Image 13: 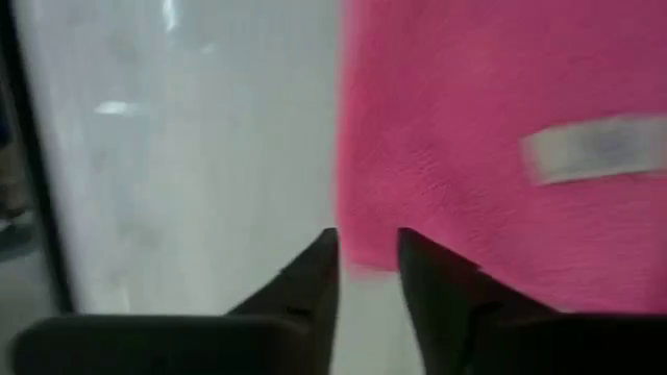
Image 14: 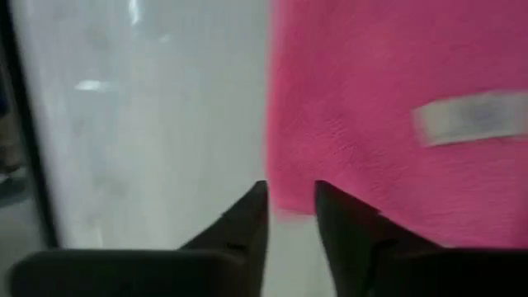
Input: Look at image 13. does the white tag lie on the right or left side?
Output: right
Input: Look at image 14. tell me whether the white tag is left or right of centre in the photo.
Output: right
